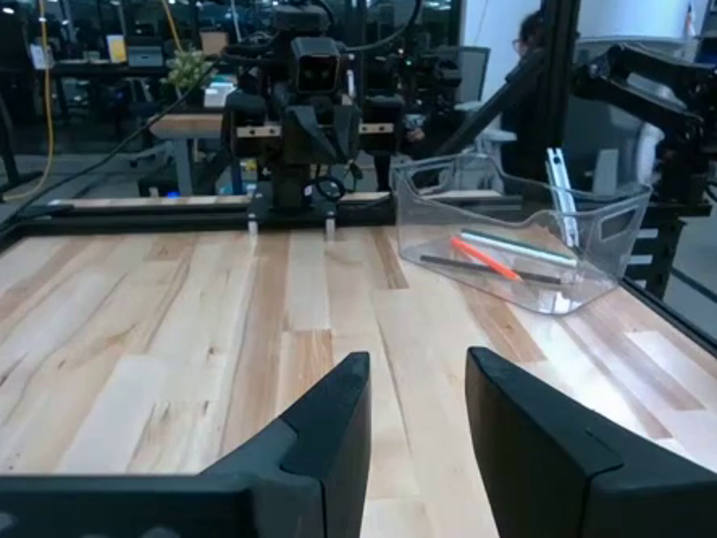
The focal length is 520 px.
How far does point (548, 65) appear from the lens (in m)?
0.697

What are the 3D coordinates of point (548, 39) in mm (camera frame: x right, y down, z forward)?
(250, -302, 688)

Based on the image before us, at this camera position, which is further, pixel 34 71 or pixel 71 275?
pixel 34 71

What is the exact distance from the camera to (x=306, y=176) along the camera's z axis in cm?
73.5

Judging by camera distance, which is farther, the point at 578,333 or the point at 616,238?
the point at 616,238

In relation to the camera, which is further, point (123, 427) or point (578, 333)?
point (578, 333)

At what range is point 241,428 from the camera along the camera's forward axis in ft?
1.162

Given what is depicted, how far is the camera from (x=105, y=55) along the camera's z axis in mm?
3732

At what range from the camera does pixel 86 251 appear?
2.194 ft

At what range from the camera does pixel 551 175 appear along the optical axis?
0.735m

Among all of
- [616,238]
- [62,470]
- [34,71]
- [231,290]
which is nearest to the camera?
[62,470]

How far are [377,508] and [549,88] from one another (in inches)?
24.26

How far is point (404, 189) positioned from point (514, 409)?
0.543m

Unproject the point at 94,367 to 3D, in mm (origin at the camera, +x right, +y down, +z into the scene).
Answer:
(-213, 80, 423)

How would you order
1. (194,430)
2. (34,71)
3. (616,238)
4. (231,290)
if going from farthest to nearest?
(34,71) > (231,290) > (616,238) > (194,430)

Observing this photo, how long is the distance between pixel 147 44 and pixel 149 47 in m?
0.028

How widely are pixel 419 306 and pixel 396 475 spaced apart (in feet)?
0.760

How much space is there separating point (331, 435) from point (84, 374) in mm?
413

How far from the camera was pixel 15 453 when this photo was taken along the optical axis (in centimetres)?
33.2

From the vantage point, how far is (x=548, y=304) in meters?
0.505

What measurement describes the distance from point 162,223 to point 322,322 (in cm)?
36.4

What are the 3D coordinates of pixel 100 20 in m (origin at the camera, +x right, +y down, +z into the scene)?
(-1.844, -1.781, 3.786)

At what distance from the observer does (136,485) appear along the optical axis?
0.115 feet
